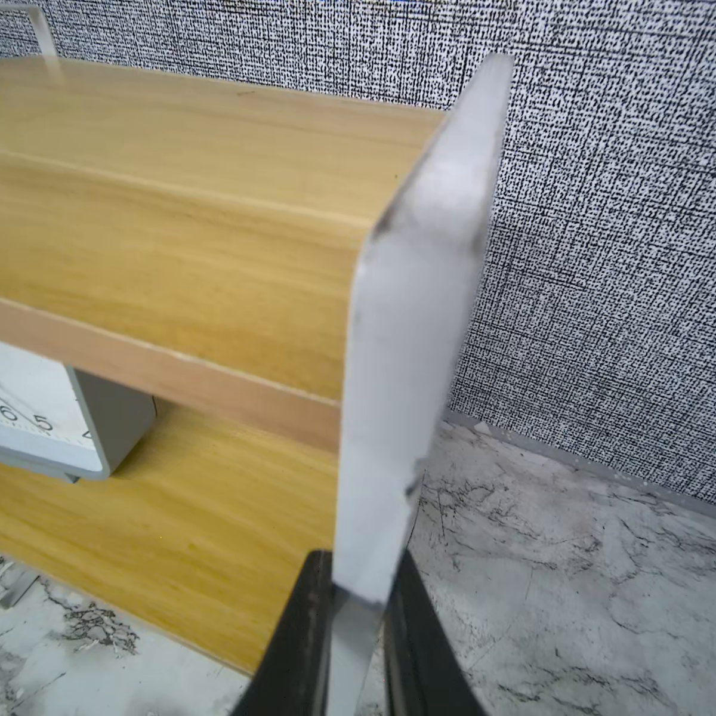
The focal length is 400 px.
In a right-to-left scan of the image, is the yellow wooden shelf board at column 187, row 538 met after or before the midpoint? after
Judging by the camera image, is 'the gripper is not to the left of the small white square clock at column 8, row 406' false or true? true
Relative to the small white square clock at column 8, row 406, does the gripper go away from or toward it when sliding slightly right in the camera's view? away from
